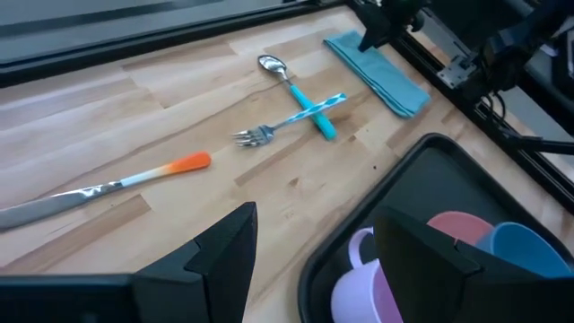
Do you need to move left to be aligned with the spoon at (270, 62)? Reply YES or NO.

YES

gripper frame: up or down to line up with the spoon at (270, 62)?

up

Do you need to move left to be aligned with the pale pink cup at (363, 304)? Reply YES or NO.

NO

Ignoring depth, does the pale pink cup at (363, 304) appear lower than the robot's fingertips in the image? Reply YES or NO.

YES

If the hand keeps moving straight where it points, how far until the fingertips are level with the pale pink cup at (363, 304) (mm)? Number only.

104

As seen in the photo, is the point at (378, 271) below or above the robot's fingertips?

below

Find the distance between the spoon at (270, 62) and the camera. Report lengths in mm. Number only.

492

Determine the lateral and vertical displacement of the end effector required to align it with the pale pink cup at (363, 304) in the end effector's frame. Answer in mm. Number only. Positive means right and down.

[56, 151]

